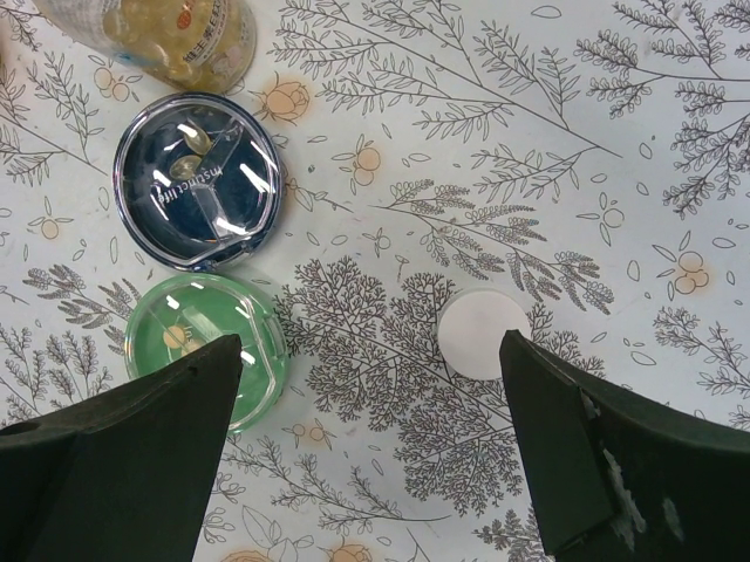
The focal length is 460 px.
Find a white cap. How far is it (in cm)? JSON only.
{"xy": [475, 321], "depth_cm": 19.3}
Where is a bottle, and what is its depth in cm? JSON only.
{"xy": [193, 43], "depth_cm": 16.1}
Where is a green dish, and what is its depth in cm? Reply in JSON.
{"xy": [191, 309], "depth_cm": 20.7}
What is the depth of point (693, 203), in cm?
18.7
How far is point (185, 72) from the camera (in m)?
0.173
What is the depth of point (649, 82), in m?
0.183
